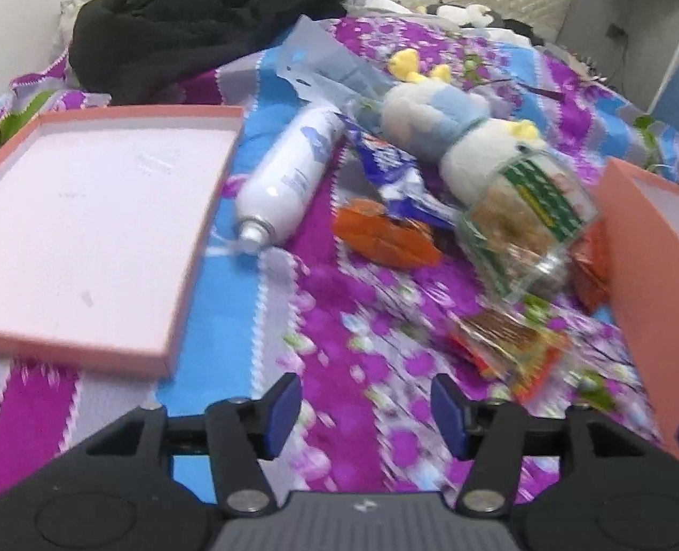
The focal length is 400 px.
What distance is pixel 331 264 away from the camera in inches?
13.15

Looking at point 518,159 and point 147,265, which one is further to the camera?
point 518,159

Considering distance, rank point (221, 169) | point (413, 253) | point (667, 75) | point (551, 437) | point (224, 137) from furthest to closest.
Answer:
point (667, 75), point (224, 137), point (221, 169), point (413, 253), point (551, 437)

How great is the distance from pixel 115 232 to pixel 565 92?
764 millimetres

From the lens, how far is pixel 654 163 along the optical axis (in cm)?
65.4

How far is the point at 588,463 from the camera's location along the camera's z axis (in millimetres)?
61

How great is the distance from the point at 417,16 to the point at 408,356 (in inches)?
33.19

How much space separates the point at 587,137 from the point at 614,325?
1.584ft

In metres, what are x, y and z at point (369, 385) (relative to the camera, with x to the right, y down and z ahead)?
(0.020, 0.073, 0.258)

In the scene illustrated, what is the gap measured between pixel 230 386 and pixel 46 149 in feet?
1.421

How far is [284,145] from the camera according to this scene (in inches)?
14.29

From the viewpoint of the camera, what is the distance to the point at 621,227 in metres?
0.340

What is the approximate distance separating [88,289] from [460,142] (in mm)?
373

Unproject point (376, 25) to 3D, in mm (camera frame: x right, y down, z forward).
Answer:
(53, -410, 559)

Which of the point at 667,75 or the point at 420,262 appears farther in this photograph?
the point at 667,75

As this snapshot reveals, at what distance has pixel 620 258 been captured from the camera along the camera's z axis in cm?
34.0

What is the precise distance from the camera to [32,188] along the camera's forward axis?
0.347 metres

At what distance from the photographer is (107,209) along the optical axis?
33.9cm

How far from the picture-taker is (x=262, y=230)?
310mm

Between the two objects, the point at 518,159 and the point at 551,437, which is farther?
the point at 518,159

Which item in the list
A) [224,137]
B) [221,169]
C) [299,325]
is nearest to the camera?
[299,325]

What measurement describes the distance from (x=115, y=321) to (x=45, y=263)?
11.0cm

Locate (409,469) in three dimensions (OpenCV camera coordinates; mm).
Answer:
(41, 118, 220)
